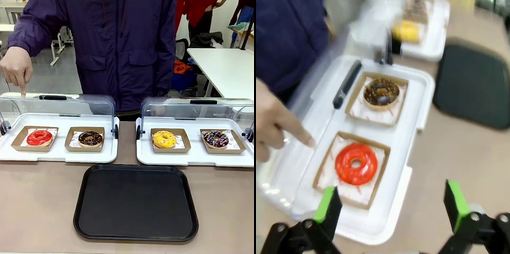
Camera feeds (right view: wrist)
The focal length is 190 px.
Please report the distance between the lens and the dish near (321, 176). No need to be exact. Tell me briefly.
Answer: 40 cm or so.
Please report the distance between the lens and the tray near (475, 84). No need to be exact. Tell me briefly.
Answer: 54 cm or so.
Please report the distance between the lens and the spot at (427, 128). No need to be exact. Tell me briefly.
Answer: 47 cm or so.
Please report the distance between the lens and the red donut near (356, 162). No need to be exact. Tell me briefly.
Answer: 41 cm or so.
